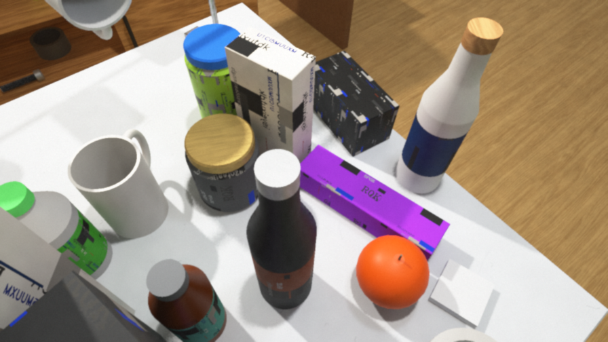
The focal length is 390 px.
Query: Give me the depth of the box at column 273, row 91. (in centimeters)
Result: 40.1 centimeters
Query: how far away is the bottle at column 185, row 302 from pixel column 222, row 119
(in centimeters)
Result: 21.3 centimeters
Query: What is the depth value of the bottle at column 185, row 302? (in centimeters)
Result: 31.9 centimeters
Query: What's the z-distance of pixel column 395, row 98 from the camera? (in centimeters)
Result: 171.3 centimeters
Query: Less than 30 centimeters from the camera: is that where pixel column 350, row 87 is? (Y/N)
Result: N
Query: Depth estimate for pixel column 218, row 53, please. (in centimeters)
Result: 44.0 centimeters
